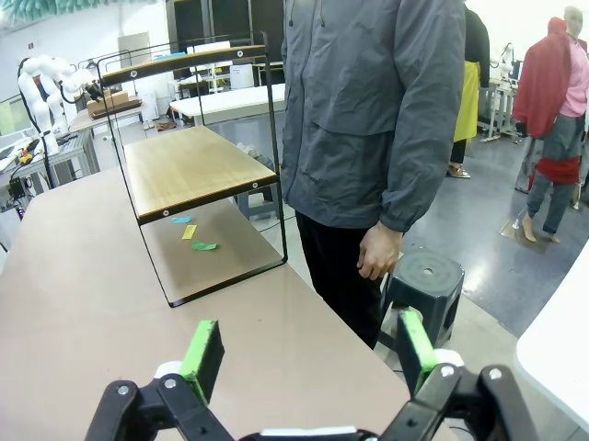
Question: Hey, which is nearer the camera, pixel 444,304 or pixel 348,106?
Answer: Pixel 348,106.

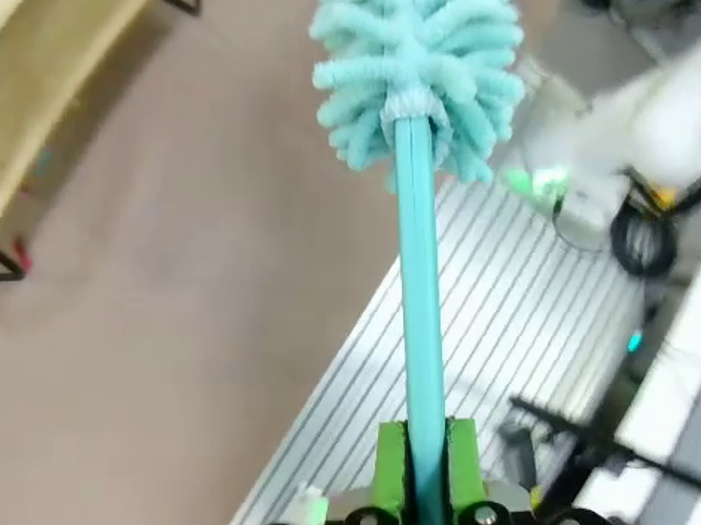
Question: Hey, which is nearer the camera, pixel 188,263 or pixel 8,40?
Answer: Pixel 8,40.

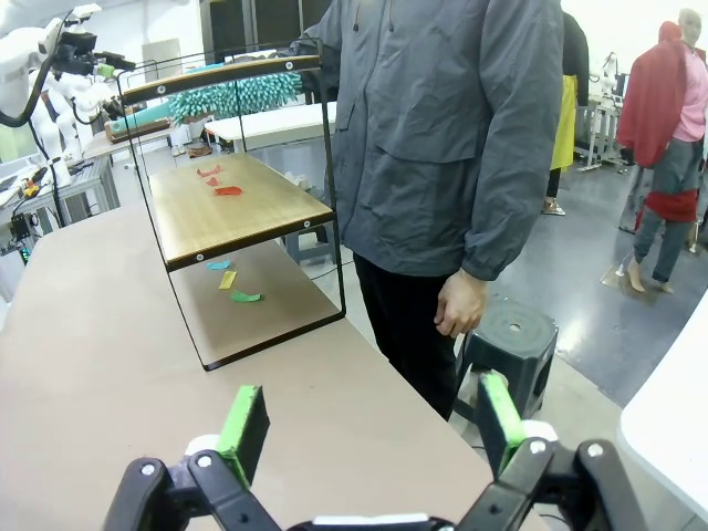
Question: Hey, which is nearer the camera, pixel 319,389 or pixel 175,154?
Answer: Pixel 319,389.

